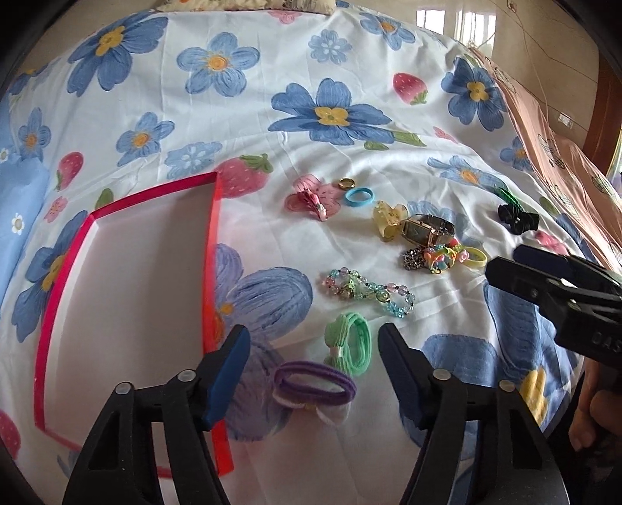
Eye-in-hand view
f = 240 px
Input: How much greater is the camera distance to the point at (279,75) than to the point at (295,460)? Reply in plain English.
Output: 30.5 cm more distance.
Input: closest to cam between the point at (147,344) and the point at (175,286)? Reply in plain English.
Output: The point at (147,344).
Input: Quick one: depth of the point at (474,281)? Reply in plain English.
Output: I'd say 19.8 cm.
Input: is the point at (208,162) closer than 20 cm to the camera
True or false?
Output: false
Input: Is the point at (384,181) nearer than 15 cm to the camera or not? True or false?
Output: false
